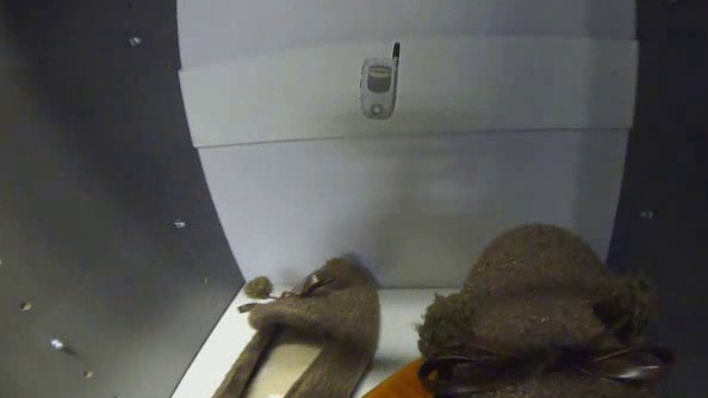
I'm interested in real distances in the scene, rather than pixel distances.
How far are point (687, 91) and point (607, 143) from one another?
9.0cm

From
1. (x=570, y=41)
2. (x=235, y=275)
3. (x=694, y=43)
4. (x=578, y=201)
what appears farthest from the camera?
(x=235, y=275)

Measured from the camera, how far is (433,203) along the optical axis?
29.1cm

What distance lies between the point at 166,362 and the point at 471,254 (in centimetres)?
27.2

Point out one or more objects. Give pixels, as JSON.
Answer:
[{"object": "brown knitted shoe", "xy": [548, 339]}, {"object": "shoe cabinet", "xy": [53, 160]}]

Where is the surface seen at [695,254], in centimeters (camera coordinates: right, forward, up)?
(17.9, 14.9, -3.8)

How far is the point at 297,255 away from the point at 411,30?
234mm

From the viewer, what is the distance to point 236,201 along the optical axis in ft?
1.100

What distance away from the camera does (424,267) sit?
0.323 m

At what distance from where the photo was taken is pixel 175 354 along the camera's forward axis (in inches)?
10.58

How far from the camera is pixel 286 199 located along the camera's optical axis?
321 mm

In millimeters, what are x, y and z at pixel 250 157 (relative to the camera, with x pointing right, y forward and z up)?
(-85, 309, 37)

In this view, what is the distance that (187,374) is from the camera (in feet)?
0.863

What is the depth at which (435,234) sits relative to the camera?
30.4 cm

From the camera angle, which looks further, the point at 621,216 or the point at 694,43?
the point at 621,216

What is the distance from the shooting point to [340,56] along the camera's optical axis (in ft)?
0.831

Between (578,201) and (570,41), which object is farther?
(578,201)

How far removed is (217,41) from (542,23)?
23.7 centimetres
